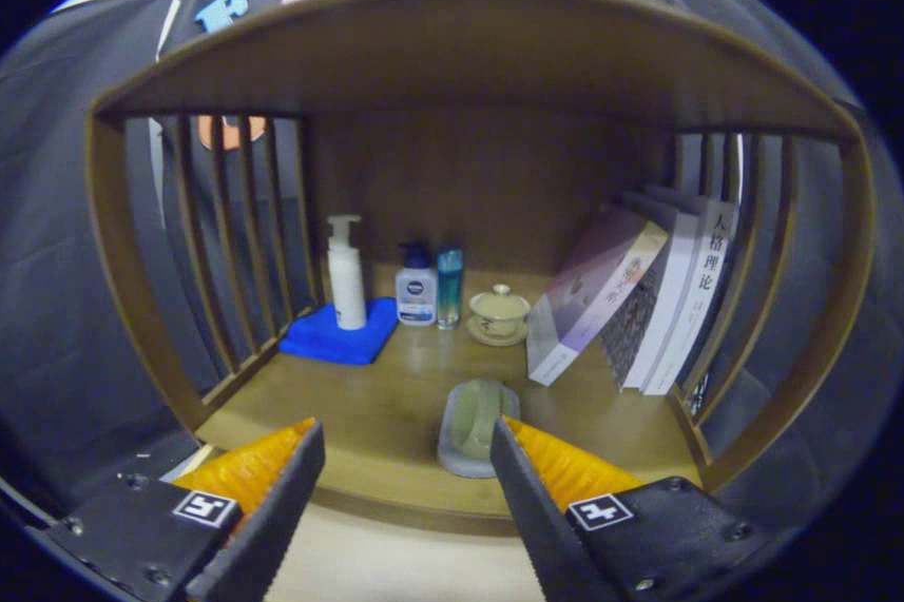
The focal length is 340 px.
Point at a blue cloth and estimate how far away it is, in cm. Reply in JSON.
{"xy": [316, 342], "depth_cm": 43.3}
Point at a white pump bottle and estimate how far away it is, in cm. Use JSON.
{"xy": [345, 259], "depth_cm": 44.9}
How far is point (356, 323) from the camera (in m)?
0.474
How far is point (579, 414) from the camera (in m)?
0.318
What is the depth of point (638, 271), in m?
0.279
